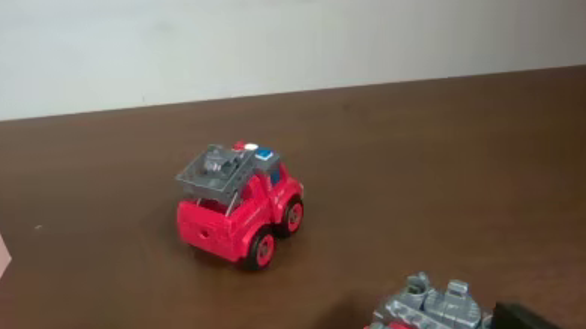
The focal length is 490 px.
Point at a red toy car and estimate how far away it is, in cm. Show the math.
Location: (242, 209)
Edges: (217, 254), (261, 147)
Apparent span = sqrt((261 - 217)**2 + (254 - 147)**2) = 116 px
Real span ~ 8.1 cm
Depth = focal length * real span / apparent span = 490 * 8.1 / 116 = 34.2 cm
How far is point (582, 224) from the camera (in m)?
0.35
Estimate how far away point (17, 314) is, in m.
0.33
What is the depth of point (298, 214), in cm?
36.8
